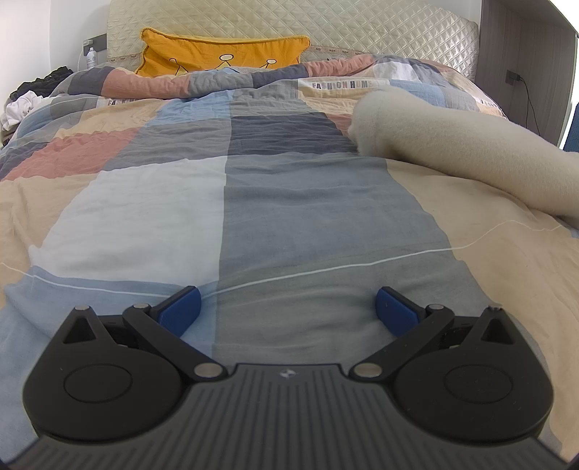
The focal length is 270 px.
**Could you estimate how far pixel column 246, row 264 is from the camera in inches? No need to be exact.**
It's roughly 6 in from the lens.

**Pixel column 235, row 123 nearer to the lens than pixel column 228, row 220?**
No

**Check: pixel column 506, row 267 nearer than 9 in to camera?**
Yes

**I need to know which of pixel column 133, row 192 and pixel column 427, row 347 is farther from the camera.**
pixel column 133, row 192

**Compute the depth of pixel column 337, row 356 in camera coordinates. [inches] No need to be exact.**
4 in or so.

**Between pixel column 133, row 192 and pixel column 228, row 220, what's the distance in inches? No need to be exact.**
About 5 in, straight-line.

